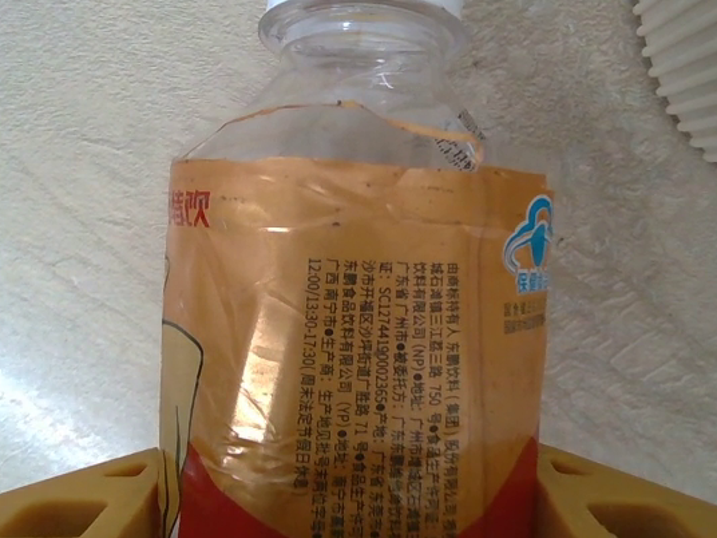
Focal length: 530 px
The bottle at (344, 362) lies at roughly 2.4 inches from the camera.
Of the two, the spot at pixel (614, 383) and the spot at pixel (393, 465), the one nearest the camera is the spot at pixel (393, 465).
Along the camera's viewing axis, the spot at pixel (333, 271) is 2.4 inches out.
Between the spot at pixel (371, 4) and the spot at pixel (18, 444), the nearer to the camera turns out to be the spot at pixel (371, 4).
From where the picture was taken, the spot at pixel (616, 250) is about 4.8 inches away.
The estimated depth of the spot at pixel (91, 174) from the camera is 4.4 inches.
